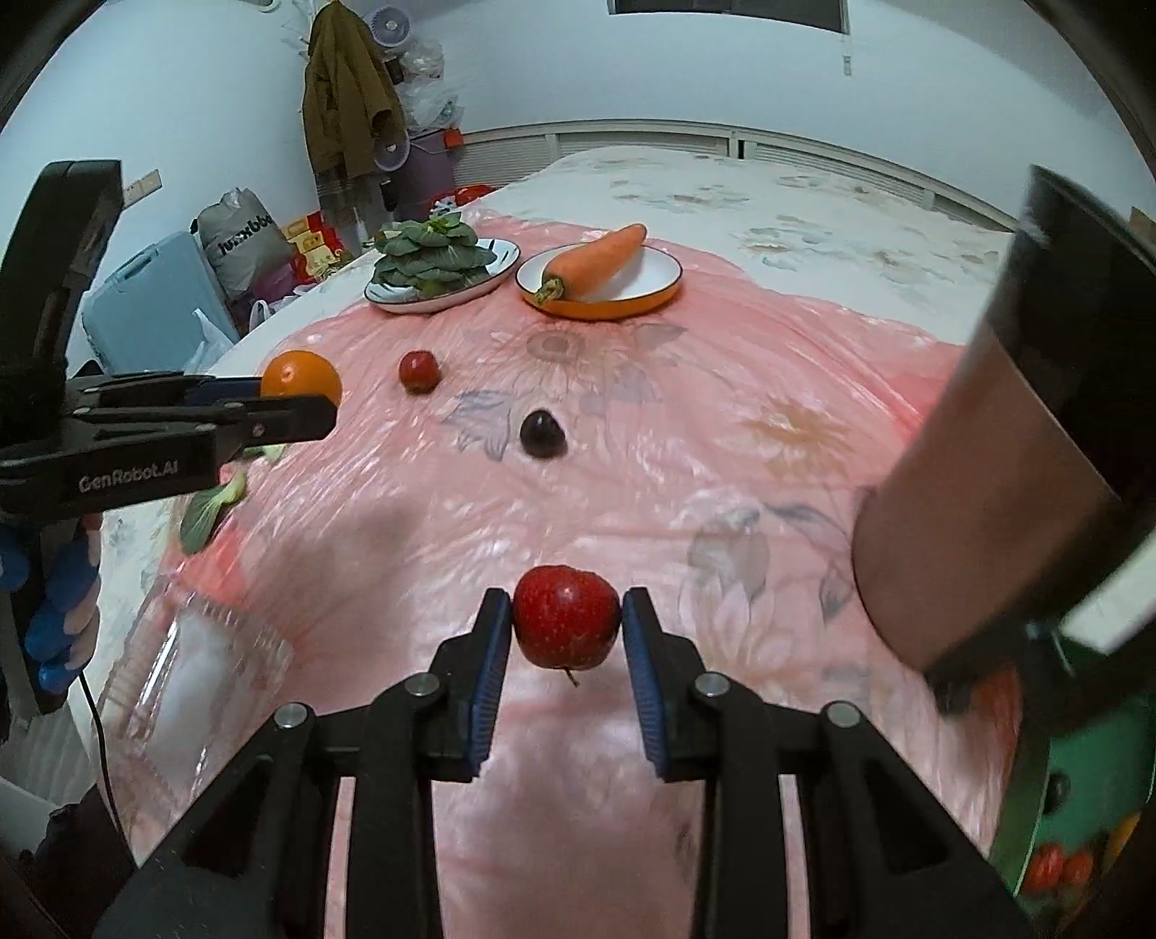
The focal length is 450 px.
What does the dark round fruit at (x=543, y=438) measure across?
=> About 2.7 cm.
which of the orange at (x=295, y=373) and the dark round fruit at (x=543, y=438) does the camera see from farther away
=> The dark round fruit is the farther one.
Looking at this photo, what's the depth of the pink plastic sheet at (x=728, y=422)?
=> Somewhere near 28.0 cm.
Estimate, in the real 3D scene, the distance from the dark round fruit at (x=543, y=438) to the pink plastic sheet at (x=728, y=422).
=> roughly 12.3 cm
